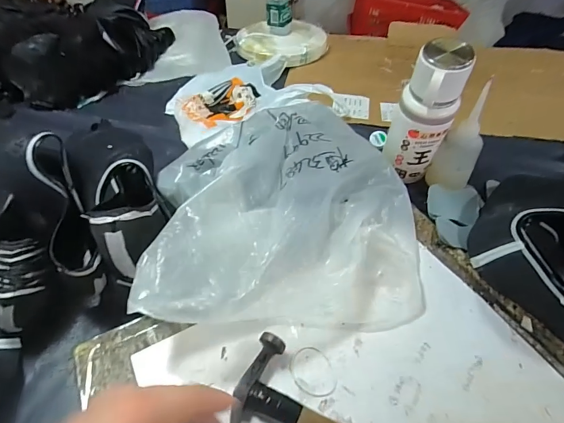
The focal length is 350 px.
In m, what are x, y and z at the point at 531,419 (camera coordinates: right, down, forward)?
(0.245, 0.205, 0.341)

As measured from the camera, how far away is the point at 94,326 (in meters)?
0.408

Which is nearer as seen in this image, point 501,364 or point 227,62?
point 501,364

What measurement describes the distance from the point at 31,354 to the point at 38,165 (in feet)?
0.707

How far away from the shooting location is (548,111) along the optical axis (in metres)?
0.782

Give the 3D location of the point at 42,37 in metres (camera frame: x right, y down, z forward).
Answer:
(-0.548, -0.398, 0.794)

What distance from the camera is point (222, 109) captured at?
71.1cm

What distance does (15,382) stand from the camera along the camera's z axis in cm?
35.6

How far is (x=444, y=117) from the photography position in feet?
1.543

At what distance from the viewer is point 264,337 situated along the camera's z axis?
14.58 inches

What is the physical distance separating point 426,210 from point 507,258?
13.3 cm

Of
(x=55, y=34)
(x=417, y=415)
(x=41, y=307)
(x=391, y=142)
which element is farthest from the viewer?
(x=55, y=34)

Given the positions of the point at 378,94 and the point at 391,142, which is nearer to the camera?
the point at 391,142

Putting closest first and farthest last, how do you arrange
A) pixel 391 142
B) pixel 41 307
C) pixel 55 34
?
1. pixel 41 307
2. pixel 391 142
3. pixel 55 34

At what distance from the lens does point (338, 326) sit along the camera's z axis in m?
0.403

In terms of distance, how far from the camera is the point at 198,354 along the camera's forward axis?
375 millimetres

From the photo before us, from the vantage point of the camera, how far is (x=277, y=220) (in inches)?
16.80

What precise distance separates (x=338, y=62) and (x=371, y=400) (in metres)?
0.803

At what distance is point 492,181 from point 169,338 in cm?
53.5

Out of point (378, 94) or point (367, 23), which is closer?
point (378, 94)

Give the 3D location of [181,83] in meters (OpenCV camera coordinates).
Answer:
(-0.230, -0.293, 0.795)

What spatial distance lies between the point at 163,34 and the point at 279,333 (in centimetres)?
83.7

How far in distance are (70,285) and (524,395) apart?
511 millimetres
